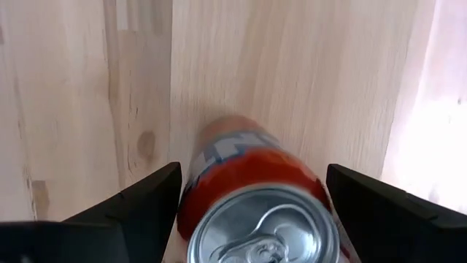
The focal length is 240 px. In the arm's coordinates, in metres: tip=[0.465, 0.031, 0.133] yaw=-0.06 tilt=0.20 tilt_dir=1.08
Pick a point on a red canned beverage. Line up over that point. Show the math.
Red canned beverage: pixel (255, 218)
Going straight down, the gripper lands at: (260, 171)
Error right in the picture ≈ -0.007 m
Error up in the picture ≈ -0.008 m
Picture right, in the arm's axes = (cos(yaw), sin(yaw)) = (cos(-0.06), sin(-0.06)) = (0.998, -0.060)
Picture up, in the arm's axes = (-sin(yaw), cos(yaw)) = (0.060, 0.998)
Move = error right * picture right + error up * picture up = -0.007 * (0.998, -0.060) + (-0.008) * (0.060, 0.998) = (-0.007, -0.008) m
Goal = tip + move = (0.465, 0.031) + (-0.007, -0.008) = (0.458, 0.023) m
Length of the move = sqrt((-0.007)^2 + (-0.008)^2) = 0.011 m
Lined up already (within 0.02 m)? 0.011 < 0.02, so yes
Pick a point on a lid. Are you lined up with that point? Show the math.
Lid: pixel (268, 225)
Going straight down, the gripper lands at: (260, 171)
Error right in the picture ≈ -0.002 m
Error up in the picture ≈ -0.012 m
Picture right, in the arm's axes = (cos(yaw), sin(yaw)) = (cos(-0.06), sin(-0.06)) = (0.998, -0.060)
Picture up, in the arm's axes = (-sin(yaw), cos(yaw)) = (0.060, 0.998)
Move = error right * picture right + error up * picture up = -0.002 * (0.998, -0.060) + (-0.012) * (0.060, 0.998) = (-0.003, -0.012) m
Goal = tip + move = (0.465, 0.031) + (-0.003, -0.012) = (0.462, 0.019) m
Length of the move = sqrt((-0.003)^2 + (-0.012)^2) = 0.012 m
Lined up (within 0.02 m)? 0.012 < 0.02, so yes
